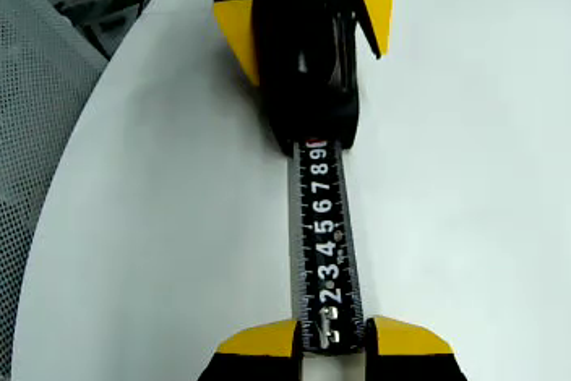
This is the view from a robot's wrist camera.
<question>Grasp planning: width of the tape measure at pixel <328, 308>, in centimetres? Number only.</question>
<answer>2.4</answer>
